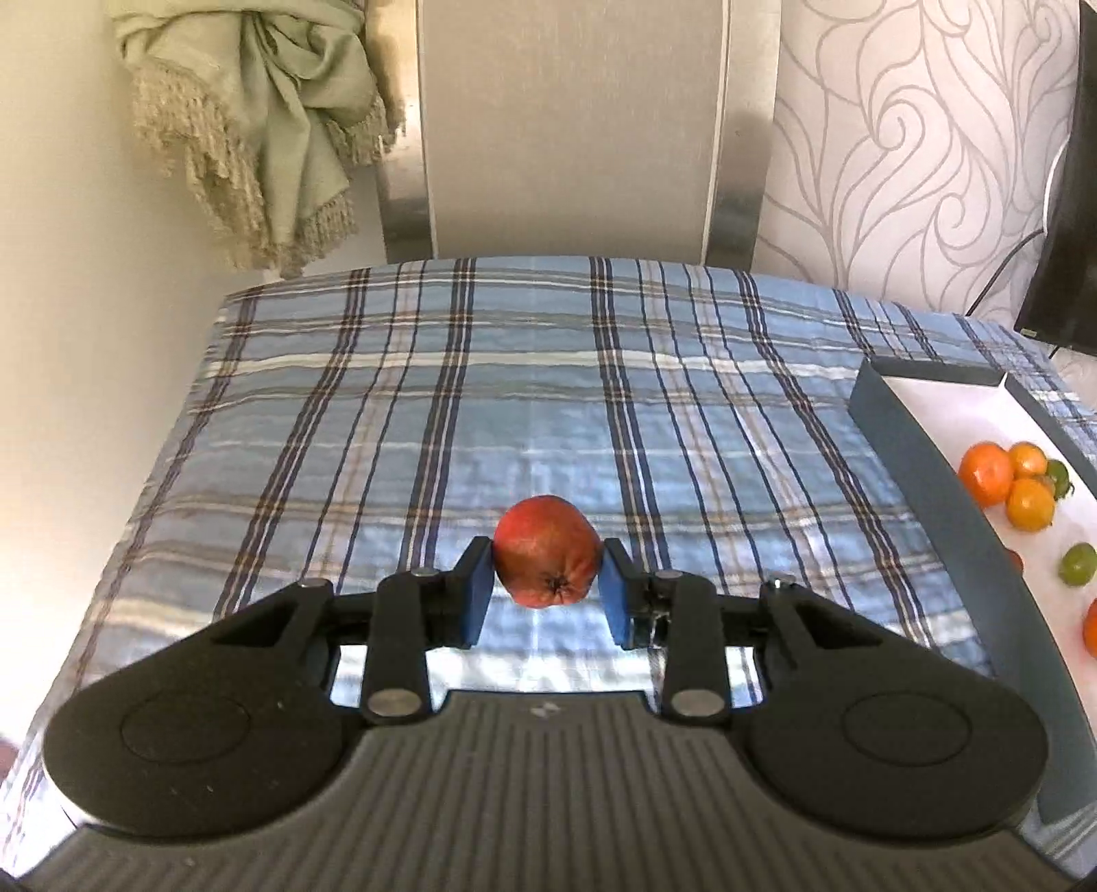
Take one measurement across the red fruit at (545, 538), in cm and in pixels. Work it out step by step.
Physical size ≈ 3.0 cm
Opposite edges: (539, 495), (554, 604)
Size in the image = √((554 − 539)² + (604 − 495)²) = 110 px
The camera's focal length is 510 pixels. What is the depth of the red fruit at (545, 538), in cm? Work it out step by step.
Distance = focal length × physical size ÷ size in the image = 510 × 3.0 ÷ 110 = 13.9 cm
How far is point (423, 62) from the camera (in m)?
0.382
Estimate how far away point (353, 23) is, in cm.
31.5
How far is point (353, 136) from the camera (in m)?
0.389
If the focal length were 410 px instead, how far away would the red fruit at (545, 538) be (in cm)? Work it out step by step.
Distance = focal length × physical size ÷ size in the image = 410 × 3.0 ÷ 110 = 11.2 cm
